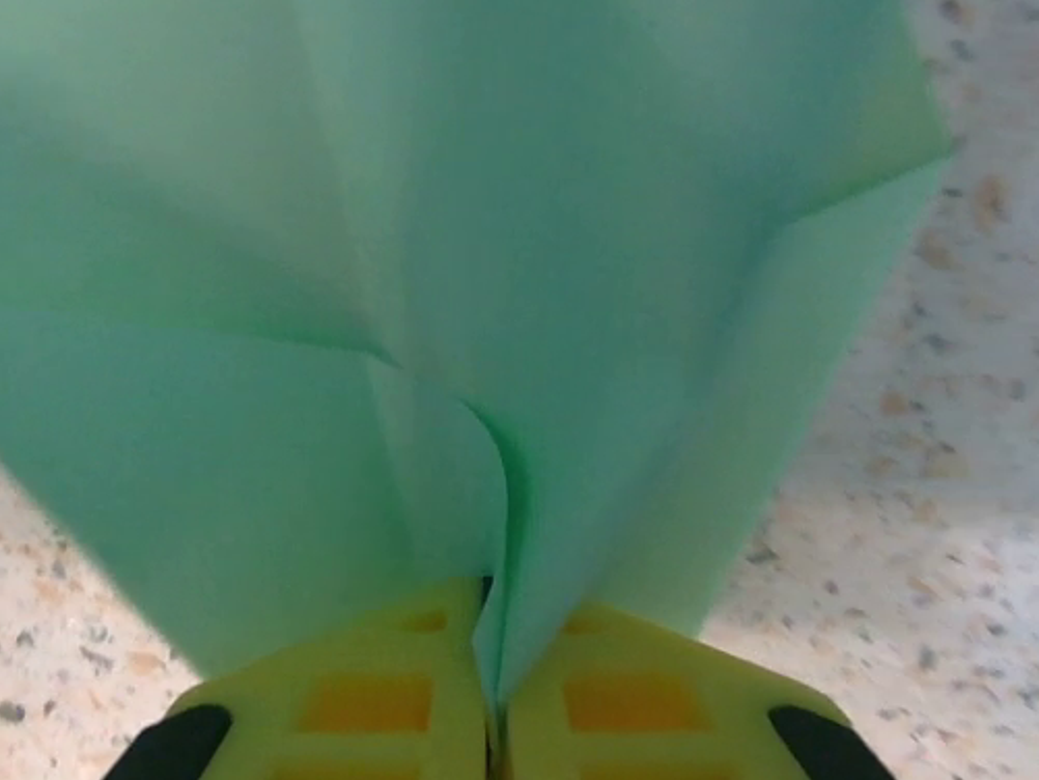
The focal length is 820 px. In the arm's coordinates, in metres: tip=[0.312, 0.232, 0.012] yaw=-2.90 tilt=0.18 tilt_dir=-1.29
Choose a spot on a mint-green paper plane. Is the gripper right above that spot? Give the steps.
Mint-green paper plane: at (440, 187)
Where the gripper would land: (496, 596)
Offset right in the image ≈ -0.006 m
Offset up in the image ≈ 0.049 m
Image right, in the arm's axes = (cos(yaw), sin(yaw)) = (cos(-2.90), sin(-2.90)) = (-0.971, -0.239)
Image up, in the arm's axes = (-sin(yaw), cos(yaw)) = (0.239, -0.971)
Move = offset right × image right + offset up × image up = -0.006 × (-0.971, -0.239) + 0.049 × (0.239, -0.971) = (0.018, -0.046) m
New position = tip + move = (0.312, 0.232) + (0.018, -0.046) = (0.330, 0.186) m
Distance to move = √(0.018² + (-0.046)²) = 0.049 m
Lined up (within 0.02 m)? 0.049 ≥ 0.02, so no
